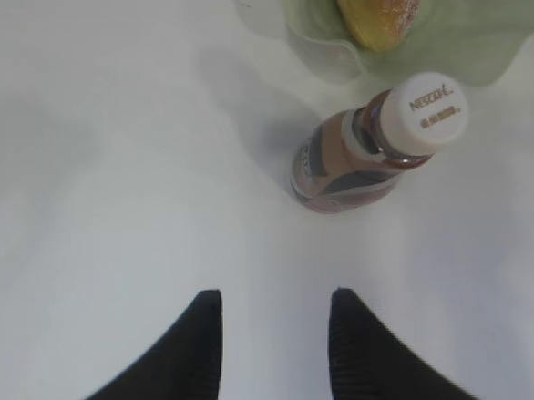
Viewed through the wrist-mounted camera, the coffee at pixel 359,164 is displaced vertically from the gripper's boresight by 1.0 centimeters up.
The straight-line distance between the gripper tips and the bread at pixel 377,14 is 25.9 centimeters.
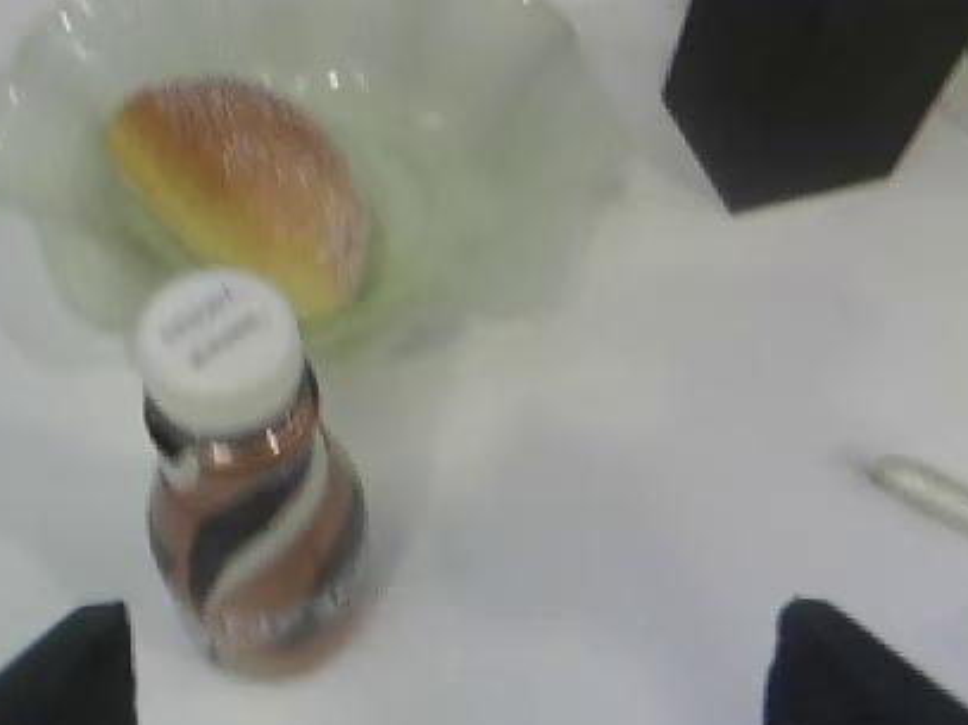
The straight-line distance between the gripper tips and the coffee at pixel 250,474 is 13.6 centimeters.
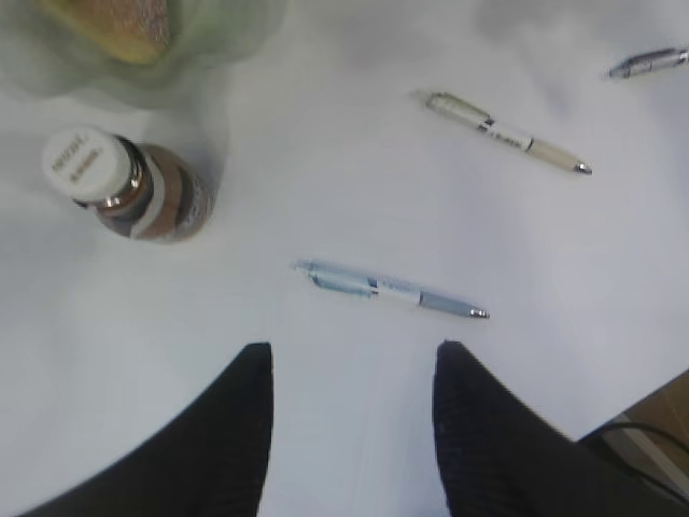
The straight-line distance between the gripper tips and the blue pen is 27.1 centimeters.
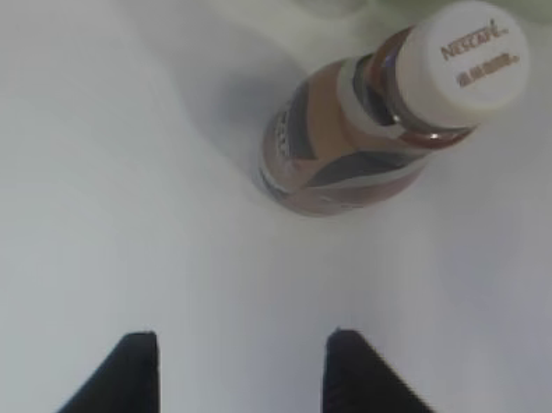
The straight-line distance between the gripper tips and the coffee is 12.3 centimeters.
